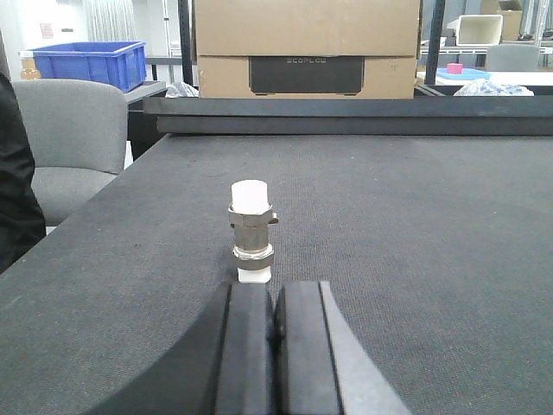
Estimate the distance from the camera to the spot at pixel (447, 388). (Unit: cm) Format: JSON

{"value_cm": 28.4}

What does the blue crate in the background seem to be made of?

It seems to be made of plastic.

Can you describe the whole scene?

A black gripper reaches in from the bottom over a dark grey table, where a white and beige cylindrical part stands on its own. A grey chair sits to the left, with something black in front of it at the edge of the view. Behind the table are a blue crate, a large cardboard box with a black panel on its front, and more furniture further back.

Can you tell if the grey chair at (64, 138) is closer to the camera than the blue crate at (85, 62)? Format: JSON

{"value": true}

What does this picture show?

A small white and beige cylindrical fitting stands upright on a dark tabletop in front of a black gripper, with boxes and chairs in the background.

